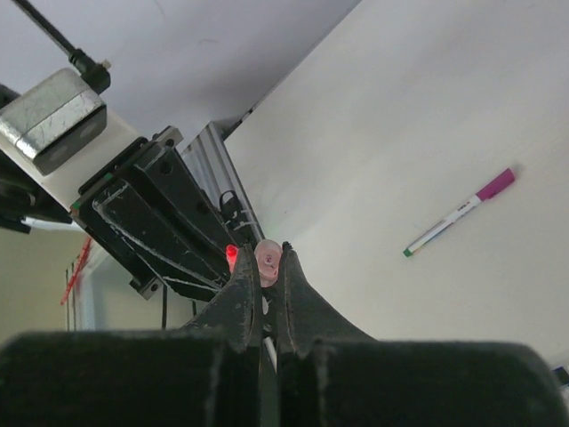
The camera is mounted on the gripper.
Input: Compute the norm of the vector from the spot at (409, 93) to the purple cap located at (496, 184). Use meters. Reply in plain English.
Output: The distance of the spot at (409, 93) from the purple cap located at (496, 184) is about 0.178 m.
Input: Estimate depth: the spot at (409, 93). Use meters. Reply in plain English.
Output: The spot at (409, 93) has a depth from the camera of 0.516 m.
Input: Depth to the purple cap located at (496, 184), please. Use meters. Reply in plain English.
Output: The camera sees the purple cap located at (496, 184) at a depth of 0.407 m.
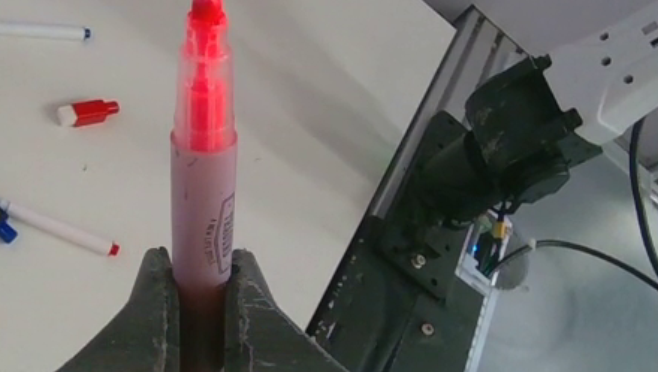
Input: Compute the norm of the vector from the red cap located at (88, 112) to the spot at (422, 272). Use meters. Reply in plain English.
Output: The distance of the red cap located at (88, 112) from the spot at (422, 272) is about 0.284 m.
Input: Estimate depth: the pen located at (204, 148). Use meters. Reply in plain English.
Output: The pen located at (204, 148) has a depth from the camera of 0.098 m.
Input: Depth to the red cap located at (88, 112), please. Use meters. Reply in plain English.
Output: The camera sees the red cap located at (88, 112) at a depth of 0.413 m.
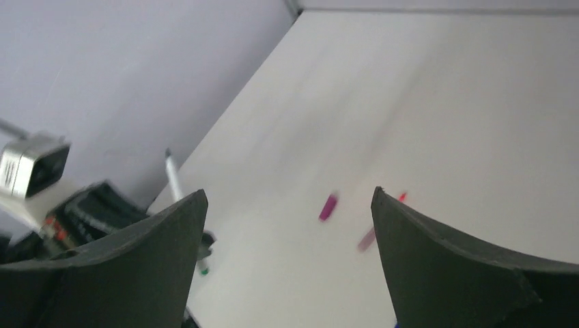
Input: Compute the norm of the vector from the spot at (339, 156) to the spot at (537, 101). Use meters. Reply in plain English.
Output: The distance of the spot at (339, 156) from the spot at (537, 101) is about 0.281 m.
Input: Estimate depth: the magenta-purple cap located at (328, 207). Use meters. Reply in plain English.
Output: The magenta-purple cap located at (328, 207) has a depth from the camera of 0.458 m.
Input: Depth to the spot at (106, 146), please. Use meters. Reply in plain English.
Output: The camera sees the spot at (106, 146) at a depth of 0.644 m.
